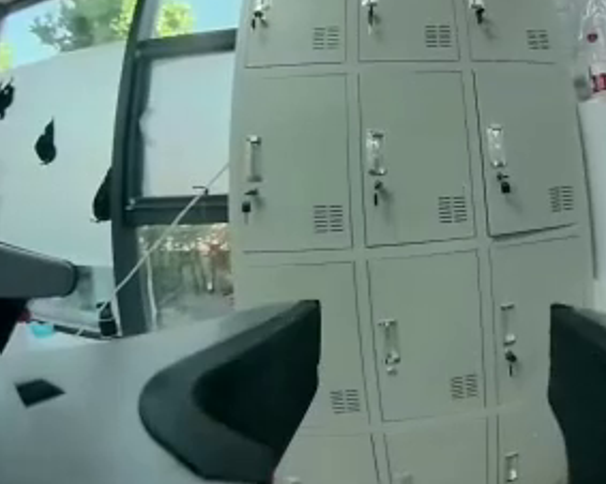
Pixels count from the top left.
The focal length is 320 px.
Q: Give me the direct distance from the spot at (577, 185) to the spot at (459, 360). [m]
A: 0.535 m
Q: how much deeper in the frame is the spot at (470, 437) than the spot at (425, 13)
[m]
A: 0.111 m
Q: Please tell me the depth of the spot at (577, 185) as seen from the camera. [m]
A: 0.610 m
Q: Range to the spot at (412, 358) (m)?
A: 0.760 m
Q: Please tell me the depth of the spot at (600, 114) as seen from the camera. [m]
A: 0.534 m
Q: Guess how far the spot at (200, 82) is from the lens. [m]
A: 1.582 m
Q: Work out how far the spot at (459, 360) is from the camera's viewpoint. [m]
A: 0.736 m
